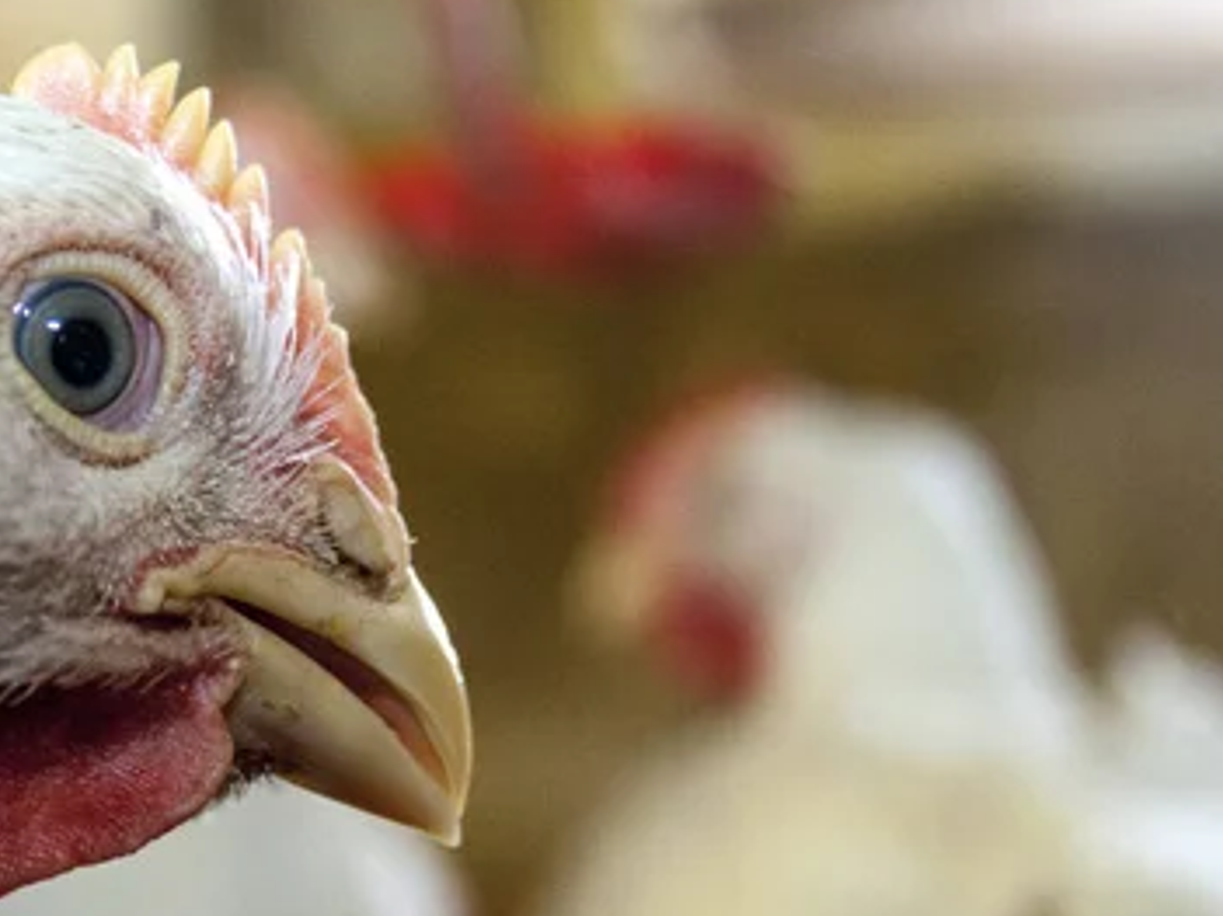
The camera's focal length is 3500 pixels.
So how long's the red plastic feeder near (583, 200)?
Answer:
0.33 metres
